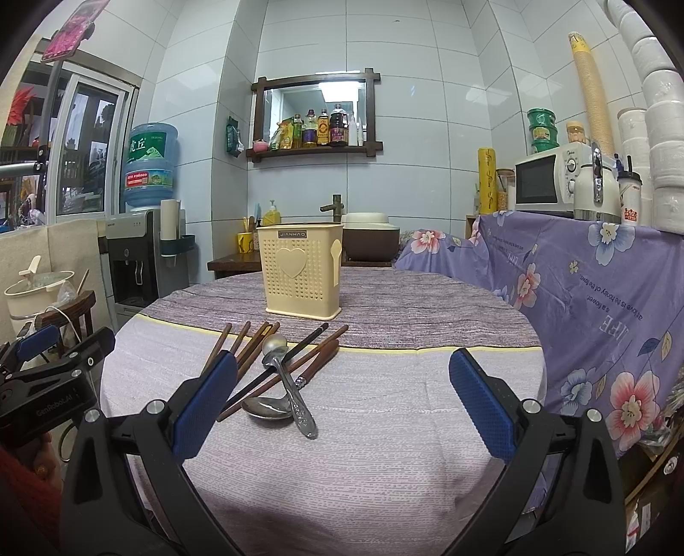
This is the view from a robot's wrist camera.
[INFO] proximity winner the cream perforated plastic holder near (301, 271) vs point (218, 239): The cream perforated plastic holder near (301, 271)
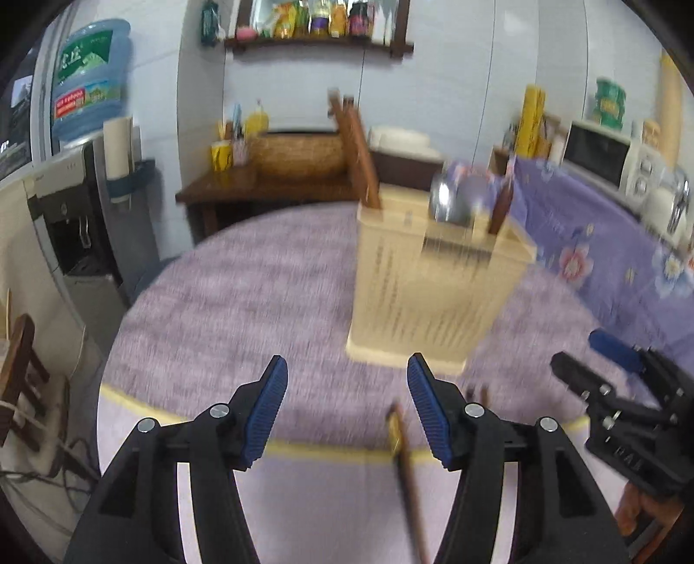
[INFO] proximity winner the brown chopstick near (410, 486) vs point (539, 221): The brown chopstick near (410, 486)
